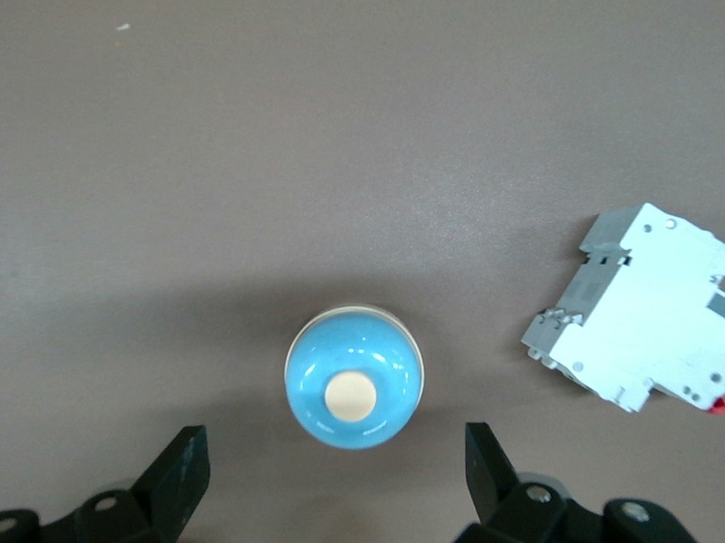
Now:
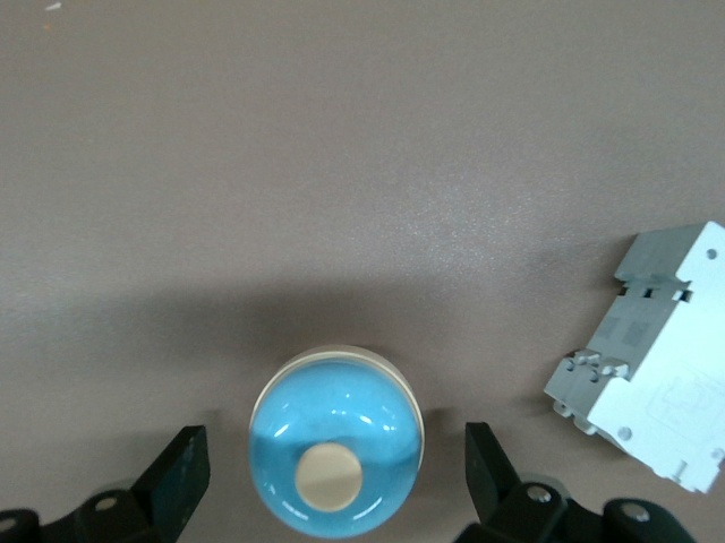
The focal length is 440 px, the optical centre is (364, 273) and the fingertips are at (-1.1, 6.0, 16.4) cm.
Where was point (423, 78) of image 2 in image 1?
[424, 85]
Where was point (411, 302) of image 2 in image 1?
[414, 269]
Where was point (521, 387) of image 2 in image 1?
[503, 338]
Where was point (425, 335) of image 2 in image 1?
[424, 295]
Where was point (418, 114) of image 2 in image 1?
[421, 115]
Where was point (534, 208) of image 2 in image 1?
[514, 193]
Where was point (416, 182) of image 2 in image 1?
[418, 171]
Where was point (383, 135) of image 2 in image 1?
[392, 132]
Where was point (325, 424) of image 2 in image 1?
[348, 357]
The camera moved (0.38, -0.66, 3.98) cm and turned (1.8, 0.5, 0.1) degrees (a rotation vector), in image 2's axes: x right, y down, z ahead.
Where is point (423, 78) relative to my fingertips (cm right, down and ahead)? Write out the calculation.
In image 1: (424, 85)
Lens distortion: small
Without the rotation = (424, 85) rotated by (-1.8, -0.5, -0.1) degrees = (419, 101)
Shift in y = 101 - 78 = 23 px
Pixels from centre = 101 - 273 = -172 px
Depth = (focal length × move down - pixels from centre × move ahead) / shift = (440 × (-0.66) - (-172) × 3.98) / 23 = (-290.4 - (-684.56)) / 23 = 394.16 / 23 = 17.1 cm
Right of the camera = (x - centre x) × depth / focal length = (423 - 364) × 17.1 / 440 = 2.3 cm
Down from the camera = (y - centre y) × depth / focal length = (78 - 273) × 17.1 / 440 = -7.6 cm
From the fingertips = (right, down, depth) - fingertips = (2.3, -7.6, 17.1) - (-1.1, 6.0, 16.4) = (3.4, -13.6, 0.7) cm
Between the fingers? no
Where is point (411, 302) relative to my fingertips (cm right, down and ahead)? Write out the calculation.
In image 1: (414, 269)
Lens distortion: small
Without the rotation = (414, 269) rotated by (-1.8, -0.5, -0.1) degrees = (410, 283)
Shift in y = 283 - 302 = -19 px
Pixels from centre = 283 - 273 = 10 px
Depth = (focal length × move down - pixels from centre × move ahead) / shift = (440 × (-0.66) - 10 × 3.98) / (-19) = (-290.4 - 39.8) / (-19) = -330.2 / (-19) = 17.4 cm
Right of the camera = (x - centre x) × depth / focal length = (411 - 364) × 17.4 / 440 = 1.9 cm
Down from the camera = (y - centre y) × depth / focal length = (302 - 273) × 17.4 / 440 = 1.1 cm
From the fingertips = (right, down, depth) - fingertips = (1.9, 1.1, 17.4) - (-1.1, 6.0, 16.4) = (3.0, -4.9, 1.0) cm
Between the fingers? no
